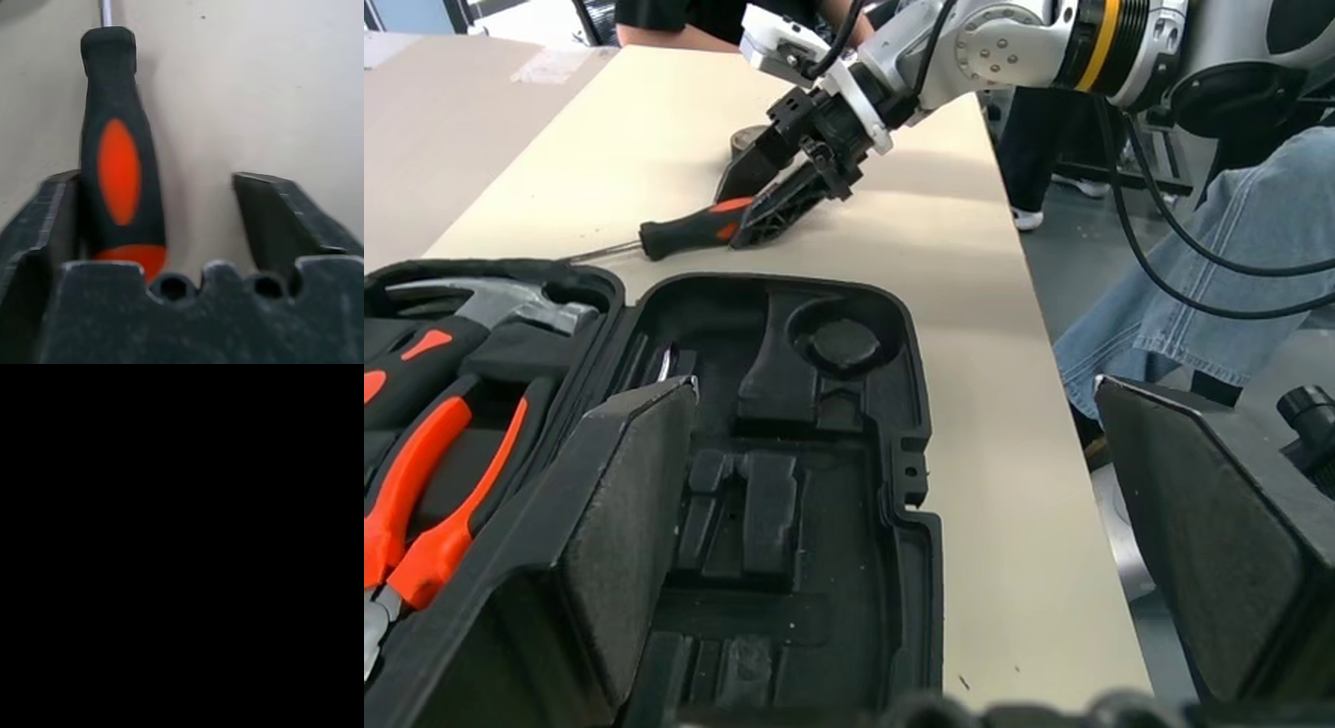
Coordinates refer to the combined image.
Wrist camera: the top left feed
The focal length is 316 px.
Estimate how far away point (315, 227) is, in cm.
6.6
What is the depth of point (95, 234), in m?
0.088
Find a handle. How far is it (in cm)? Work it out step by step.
Location: (117, 169)
Endpoints: (80, 159), (154, 150)
Size in pixels = sqrt((154 - 80)**2 + (159 - 150)**2) = 75 px
Physical size ~ 2.3 cm
Depth = focal length * physical size / size in pixels = 316 * 2.3 / 75 = 9.7 cm
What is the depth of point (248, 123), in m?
0.118
